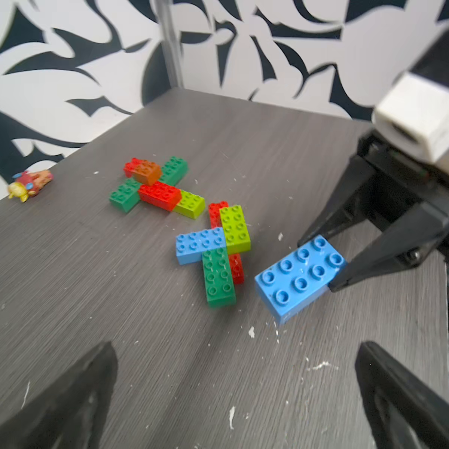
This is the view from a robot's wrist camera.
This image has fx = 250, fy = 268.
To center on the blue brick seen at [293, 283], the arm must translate right.
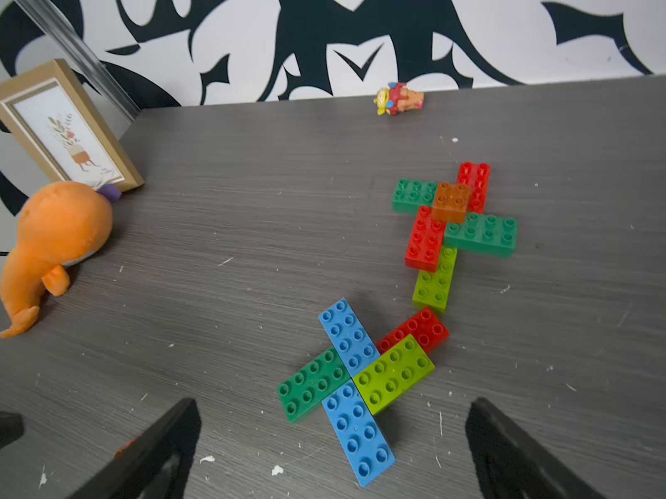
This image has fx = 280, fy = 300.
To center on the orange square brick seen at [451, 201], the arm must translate right.
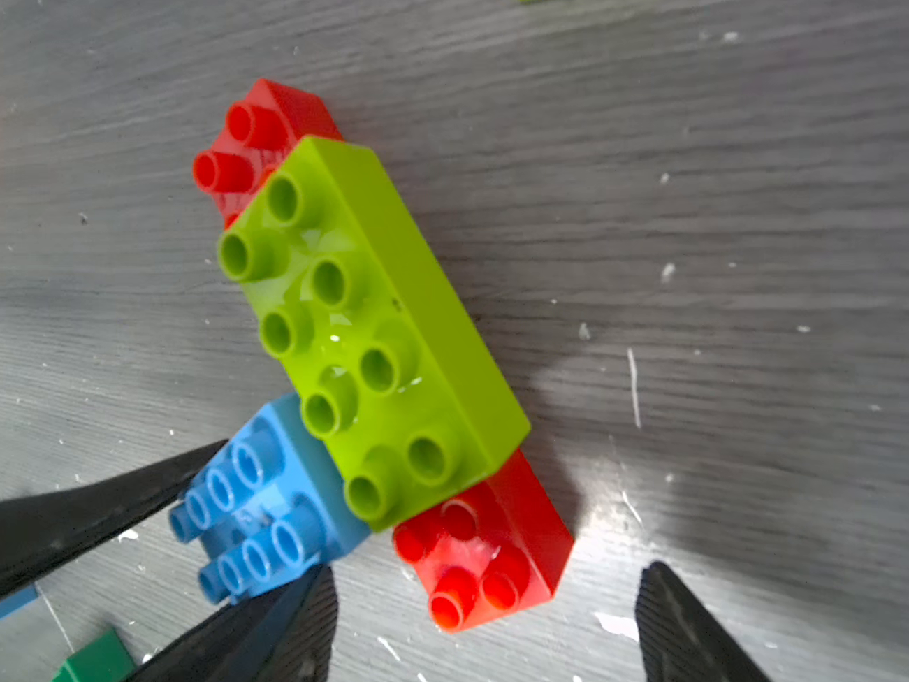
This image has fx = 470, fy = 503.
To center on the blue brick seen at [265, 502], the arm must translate left.
